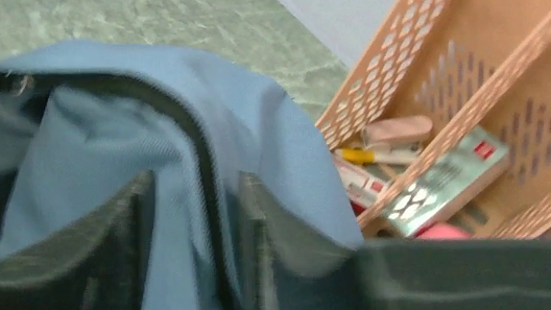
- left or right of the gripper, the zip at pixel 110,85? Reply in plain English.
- For the zip at pixel 110,85, it's left.
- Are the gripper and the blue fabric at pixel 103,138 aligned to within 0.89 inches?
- nope
